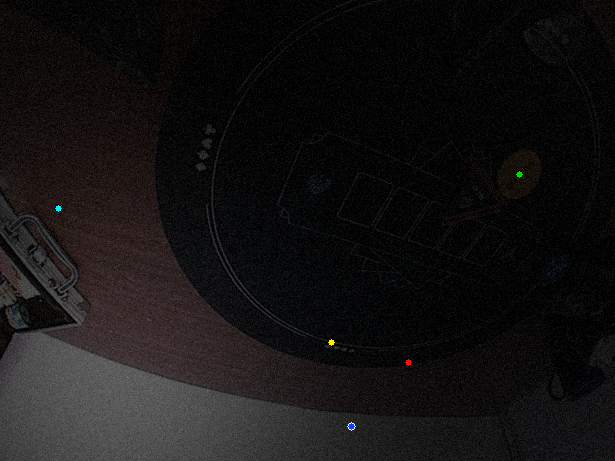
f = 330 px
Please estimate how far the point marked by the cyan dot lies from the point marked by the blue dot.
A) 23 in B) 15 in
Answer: A
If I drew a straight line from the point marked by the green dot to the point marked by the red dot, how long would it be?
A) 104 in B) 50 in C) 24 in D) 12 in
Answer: D
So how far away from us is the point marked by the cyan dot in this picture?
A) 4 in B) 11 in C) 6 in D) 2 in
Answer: B
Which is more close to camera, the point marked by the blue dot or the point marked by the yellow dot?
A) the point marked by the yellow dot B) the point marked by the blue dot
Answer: A
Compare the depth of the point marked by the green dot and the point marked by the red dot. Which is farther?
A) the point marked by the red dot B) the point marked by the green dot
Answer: A
